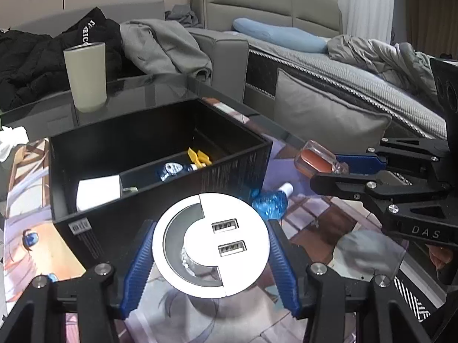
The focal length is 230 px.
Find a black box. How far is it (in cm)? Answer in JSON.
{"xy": [133, 144], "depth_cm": 24.1}
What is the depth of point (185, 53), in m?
0.893
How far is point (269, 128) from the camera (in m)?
0.376
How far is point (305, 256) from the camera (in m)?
0.086
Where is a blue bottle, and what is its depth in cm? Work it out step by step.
Pixel: (269, 205)
Endpoints: (268, 191), (285, 211)
Size in the image = sqrt((285 - 268)**2 + (211 - 191)**2) = 26 px
True size ~ 2.6 cm
Depth = focal length * true size / size in the image = 230 * 2.6 / 26 = 23.0 cm
